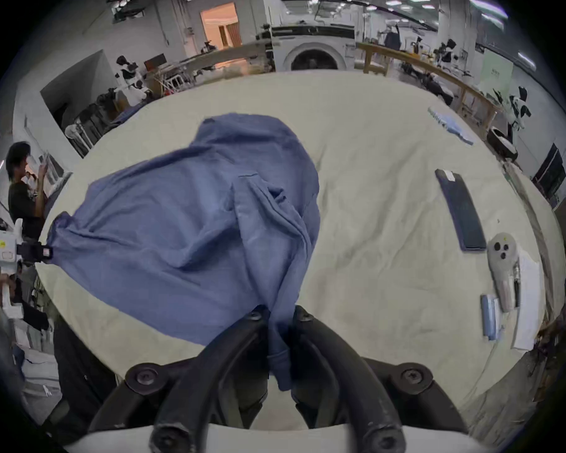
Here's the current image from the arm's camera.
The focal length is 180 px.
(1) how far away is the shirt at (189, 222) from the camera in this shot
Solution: About 7.9 inches.
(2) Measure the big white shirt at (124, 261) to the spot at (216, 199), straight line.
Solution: Can't see any big white shirt.
